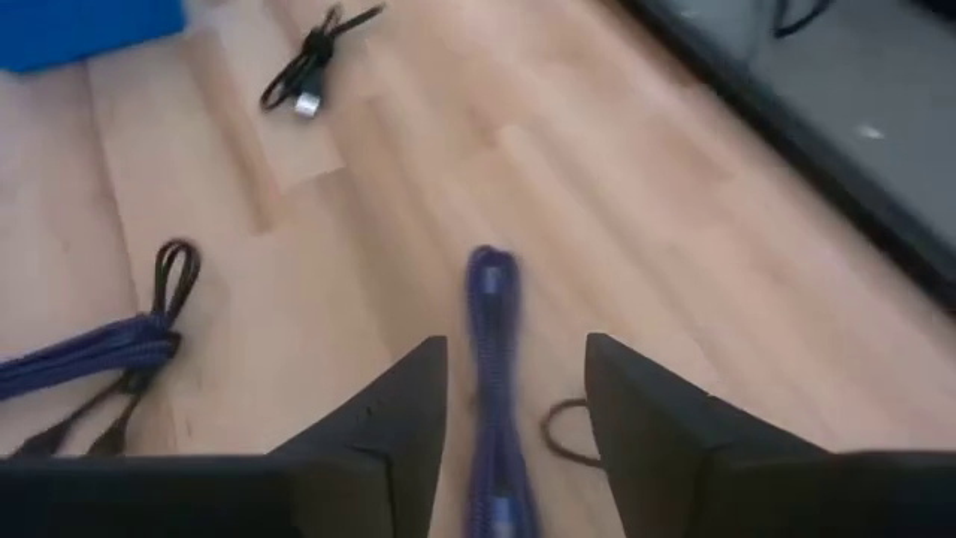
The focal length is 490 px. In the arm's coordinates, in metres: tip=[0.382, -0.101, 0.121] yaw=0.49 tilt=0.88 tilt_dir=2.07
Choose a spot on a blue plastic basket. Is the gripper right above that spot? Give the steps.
Blue plastic basket: pixel (54, 30)
Spot straight below the gripper: (501, 452)
Offset right in the picture: about -0.295 m
Offset up in the picture: about 0.264 m
Picture right, in the arm's axes = (cos(yaw), sin(yaw)) = (cos(0.49), sin(0.49)) = (0.882, 0.471)
Picture up, in the arm's axes = (-sin(yaw), cos(yaw)) = (-0.471, 0.882)
Move = offset right * picture right + offset up * picture up = -0.295 * (0.882, 0.471) + 0.264 * (-0.471, 0.882) = (-0.385, 0.094) m
Target = tip + move = (0.382, -0.101) + (-0.385, 0.094) = (-0.003, -0.007) m
Distance to move = sqrt((-0.385)^2 + 0.094^2) = 0.396 m
Lined up (within 0.02 m)? 0.396 >= 0.02, so no
